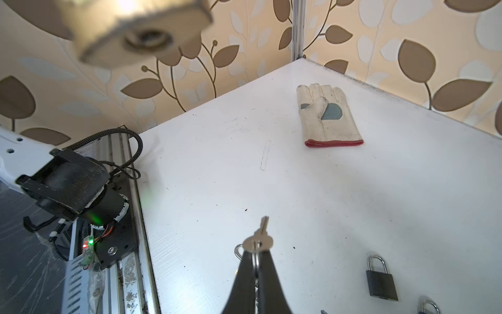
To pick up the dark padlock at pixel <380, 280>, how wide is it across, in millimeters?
35 mm.

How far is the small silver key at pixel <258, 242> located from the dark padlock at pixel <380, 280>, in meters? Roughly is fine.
0.26 m.

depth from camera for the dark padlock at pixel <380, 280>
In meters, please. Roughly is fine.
0.24 m.

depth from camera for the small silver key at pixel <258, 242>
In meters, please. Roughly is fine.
0.09 m.

